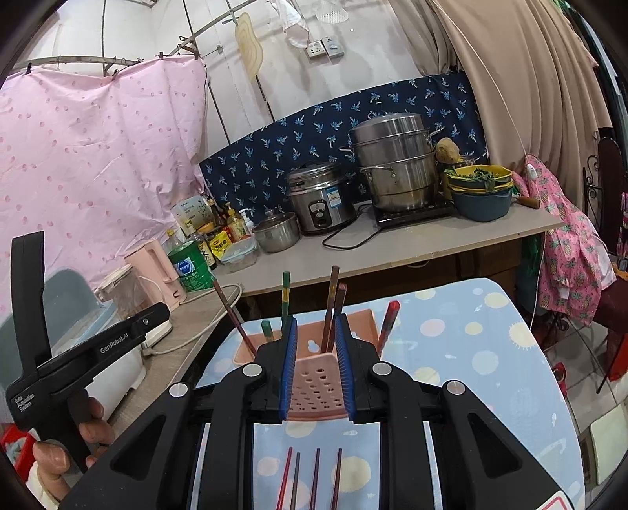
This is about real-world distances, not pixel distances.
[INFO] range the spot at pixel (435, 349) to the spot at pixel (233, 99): 55.6 inches
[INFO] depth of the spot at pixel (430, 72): 31.7 inches
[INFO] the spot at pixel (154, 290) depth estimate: 25.2 inches
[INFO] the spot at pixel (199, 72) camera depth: 36.1 inches
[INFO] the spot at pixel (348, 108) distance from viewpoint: 36.3 inches
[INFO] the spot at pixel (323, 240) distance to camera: 35.5 inches
